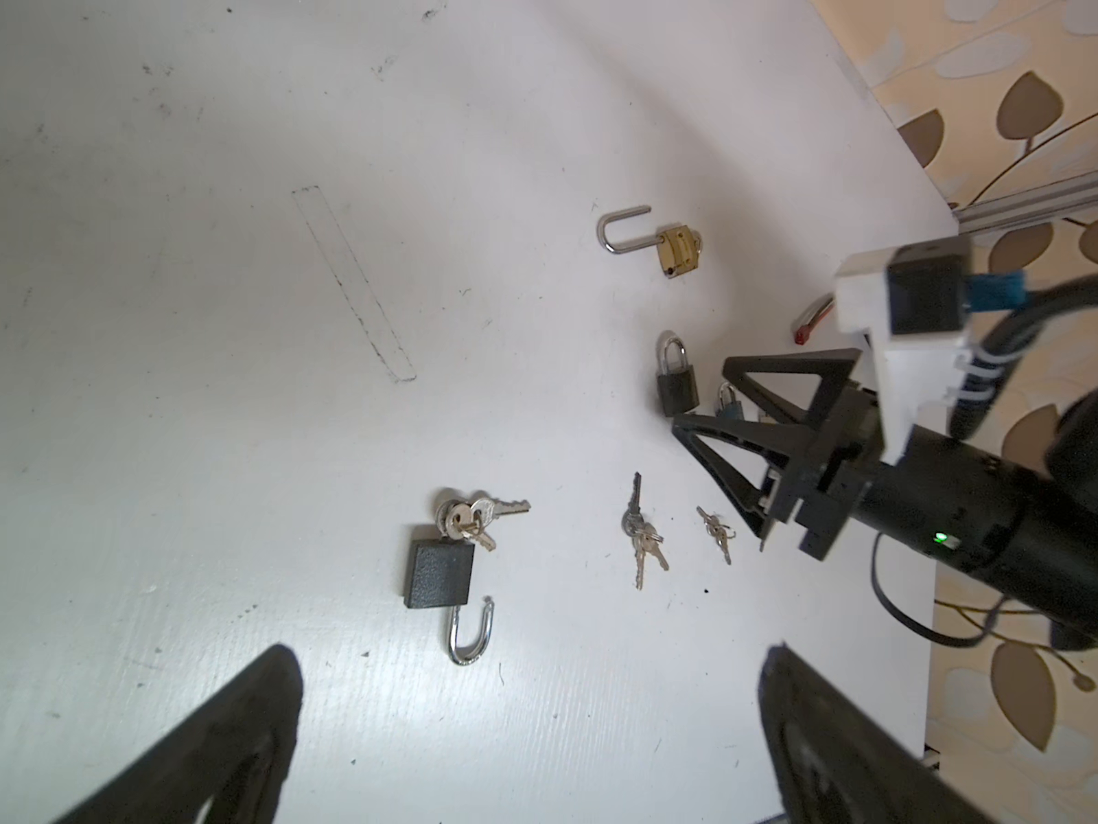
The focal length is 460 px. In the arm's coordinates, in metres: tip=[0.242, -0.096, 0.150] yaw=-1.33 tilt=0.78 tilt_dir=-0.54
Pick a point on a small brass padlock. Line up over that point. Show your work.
Small brass padlock: pixel (678, 242)
Spot straight below the gripper: (352, 547)
Gap right in the picture ≈ 0.209 m
Gap up in the picture ≈ 0.174 m
Picture right, in the arm's axes = (cos(yaw), sin(yaw)) = (cos(-1.33), sin(-1.33)) = (0.238, -0.971)
Picture up, in the arm's axes = (-sin(yaw), cos(yaw)) = (0.971, 0.238)
Move = gap right · picture right + gap up · picture up = 0.209 · (0.238, -0.971) + 0.174 · (0.971, 0.238) = (0.219, -0.162) m
Goal = tip + move = (0.242, -0.096) + (0.219, -0.162) = (0.461, -0.258) m
Distance to move = √(0.219² + (-0.162)²) = 0.272 m
Lined up before moving (within 0.02 m)? 0.272 ≥ 0.02, so no
